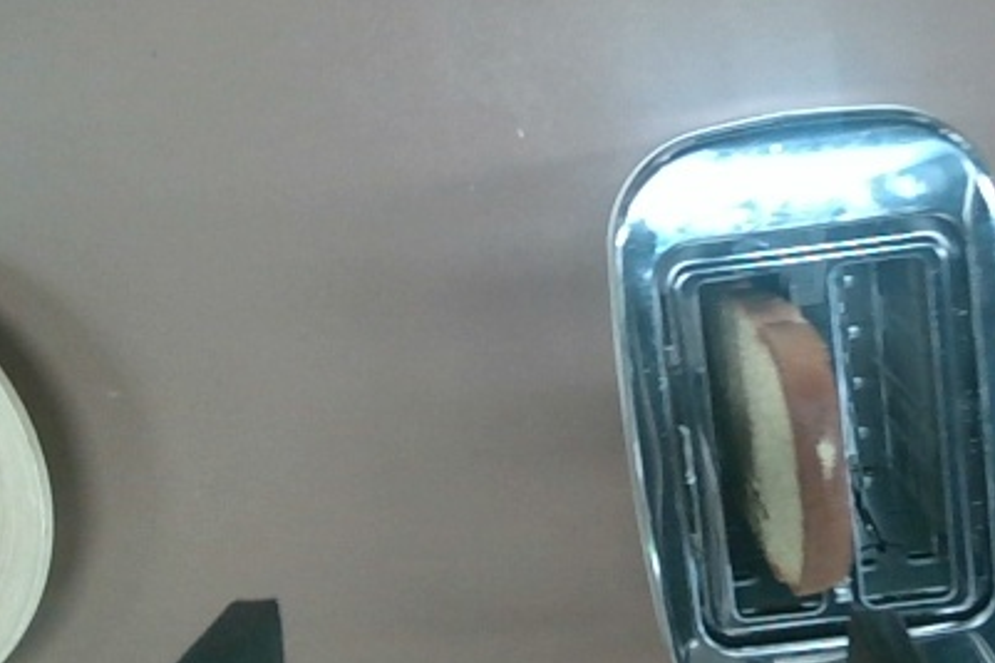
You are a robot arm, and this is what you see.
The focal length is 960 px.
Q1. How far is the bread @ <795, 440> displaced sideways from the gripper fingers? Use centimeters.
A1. 6.5 to the right

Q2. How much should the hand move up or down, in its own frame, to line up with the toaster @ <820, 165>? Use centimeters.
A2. 7.9 up

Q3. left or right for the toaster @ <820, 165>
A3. right

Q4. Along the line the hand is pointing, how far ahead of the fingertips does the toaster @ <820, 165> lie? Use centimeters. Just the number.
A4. 20.6

